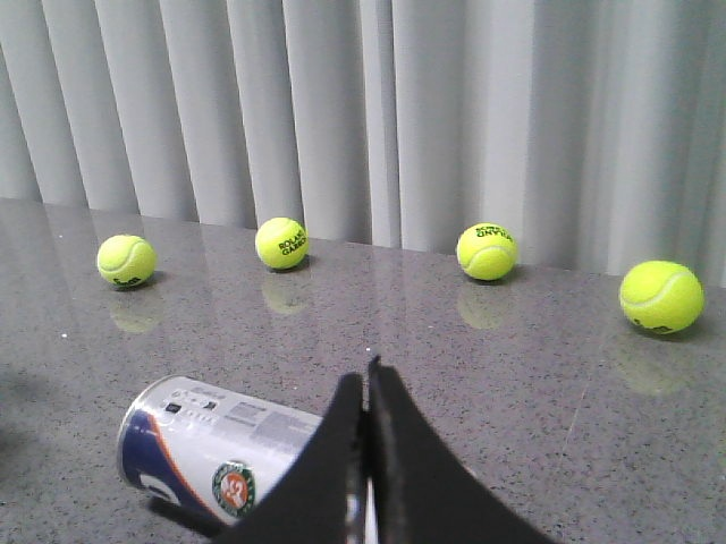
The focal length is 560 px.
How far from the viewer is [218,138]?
89.8 centimetres

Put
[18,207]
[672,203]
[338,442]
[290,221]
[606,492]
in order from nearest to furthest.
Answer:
[338,442] < [606,492] < [672,203] < [290,221] < [18,207]

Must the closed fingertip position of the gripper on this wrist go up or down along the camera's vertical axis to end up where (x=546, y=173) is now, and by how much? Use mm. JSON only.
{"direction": "up", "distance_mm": 133}

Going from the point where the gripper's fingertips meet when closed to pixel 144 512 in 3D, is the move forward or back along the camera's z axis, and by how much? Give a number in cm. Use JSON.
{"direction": "forward", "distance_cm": 24.2}

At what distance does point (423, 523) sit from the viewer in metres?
0.064

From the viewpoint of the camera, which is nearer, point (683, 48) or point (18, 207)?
point (683, 48)

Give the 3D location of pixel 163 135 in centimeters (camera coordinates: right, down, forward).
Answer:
(-33.5, -21.2, 96.1)

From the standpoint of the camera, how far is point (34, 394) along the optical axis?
496 millimetres

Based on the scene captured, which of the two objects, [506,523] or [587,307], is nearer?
[506,523]

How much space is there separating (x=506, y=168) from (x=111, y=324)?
49.0cm

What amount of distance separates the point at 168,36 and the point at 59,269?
1.244 feet

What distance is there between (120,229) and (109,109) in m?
0.216

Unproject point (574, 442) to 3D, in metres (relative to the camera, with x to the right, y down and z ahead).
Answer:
(0.150, 0.128, 0.394)

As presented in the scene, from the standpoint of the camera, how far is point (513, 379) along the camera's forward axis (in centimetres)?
47.0

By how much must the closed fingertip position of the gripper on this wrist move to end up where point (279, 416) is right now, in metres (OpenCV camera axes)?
(-0.050, 0.060, 0.211)

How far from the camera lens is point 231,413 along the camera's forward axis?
331mm

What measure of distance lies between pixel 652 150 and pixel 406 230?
12.25 inches

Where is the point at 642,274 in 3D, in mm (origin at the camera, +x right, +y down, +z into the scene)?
(260, 15, 516)

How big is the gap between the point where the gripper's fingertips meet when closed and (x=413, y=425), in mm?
29

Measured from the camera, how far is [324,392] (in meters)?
0.469

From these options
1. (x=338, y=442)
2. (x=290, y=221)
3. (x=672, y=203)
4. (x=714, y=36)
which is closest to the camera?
(x=338, y=442)

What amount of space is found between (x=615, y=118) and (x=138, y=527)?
23.52 inches

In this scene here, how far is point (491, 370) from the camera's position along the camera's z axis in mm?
485

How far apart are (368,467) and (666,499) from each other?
0.332 metres

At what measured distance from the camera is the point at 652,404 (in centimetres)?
42.7

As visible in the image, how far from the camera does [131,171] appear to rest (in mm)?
1049

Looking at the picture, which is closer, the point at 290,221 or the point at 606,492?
the point at 606,492
